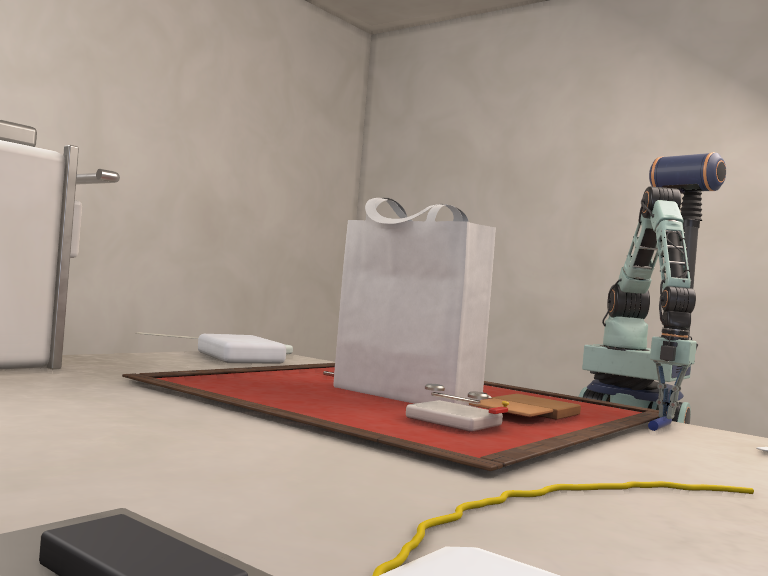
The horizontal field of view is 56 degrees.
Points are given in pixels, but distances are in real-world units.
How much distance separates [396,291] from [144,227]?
6.656 feet

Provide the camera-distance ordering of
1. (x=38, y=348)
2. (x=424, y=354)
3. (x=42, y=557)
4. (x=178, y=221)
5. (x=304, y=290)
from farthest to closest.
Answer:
(x=304, y=290) → (x=178, y=221) → (x=38, y=348) → (x=424, y=354) → (x=42, y=557)

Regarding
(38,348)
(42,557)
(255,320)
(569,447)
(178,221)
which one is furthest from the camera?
(255,320)

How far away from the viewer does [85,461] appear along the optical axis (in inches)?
41.94

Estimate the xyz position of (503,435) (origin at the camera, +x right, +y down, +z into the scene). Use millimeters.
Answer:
(243, 300, 1457)

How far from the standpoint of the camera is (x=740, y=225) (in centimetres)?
324.3

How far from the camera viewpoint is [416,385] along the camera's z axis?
1755 millimetres

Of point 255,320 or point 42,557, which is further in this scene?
point 255,320

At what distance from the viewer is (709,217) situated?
10.911ft

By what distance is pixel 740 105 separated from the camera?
3.266m

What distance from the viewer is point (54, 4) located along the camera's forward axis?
3.025m

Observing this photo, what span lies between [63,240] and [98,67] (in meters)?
1.607

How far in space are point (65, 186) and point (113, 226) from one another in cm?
146.1

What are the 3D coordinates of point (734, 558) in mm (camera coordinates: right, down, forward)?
(427, 330, 875)

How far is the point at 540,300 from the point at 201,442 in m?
2.839

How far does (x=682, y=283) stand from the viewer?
1.813 m

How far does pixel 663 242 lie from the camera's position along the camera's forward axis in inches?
74.21

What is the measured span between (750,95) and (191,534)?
327.9 cm

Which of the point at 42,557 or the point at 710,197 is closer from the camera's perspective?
the point at 42,557

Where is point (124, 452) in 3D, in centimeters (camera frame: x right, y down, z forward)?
(-41.0, 26.0, 113.4)

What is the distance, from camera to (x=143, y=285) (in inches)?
135.86

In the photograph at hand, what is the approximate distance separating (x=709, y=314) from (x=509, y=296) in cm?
103.3

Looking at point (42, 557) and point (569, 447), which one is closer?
point (42, 557)
